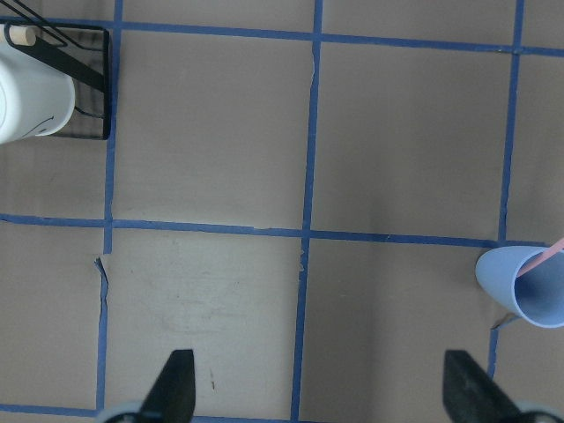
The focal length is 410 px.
Left or right: where is the pale-pink chopstick relative to the jaws? right
find the forward offset of the pale-pink chopstick from the fingertips along the tool axis
No need to be exact. 26 centimeters
